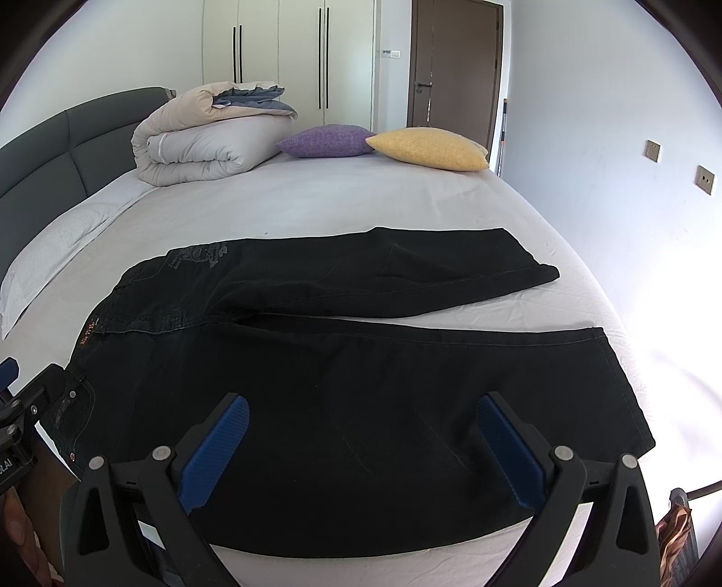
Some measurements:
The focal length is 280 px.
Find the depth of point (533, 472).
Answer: 6.5 centimetres
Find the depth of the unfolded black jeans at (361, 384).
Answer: 25.2 centimetres
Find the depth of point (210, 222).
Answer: 54.9 centimetres
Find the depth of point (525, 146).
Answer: 188.3 centimetres
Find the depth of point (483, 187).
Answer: 68.3 centimetres
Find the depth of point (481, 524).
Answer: 15.4 centimetres
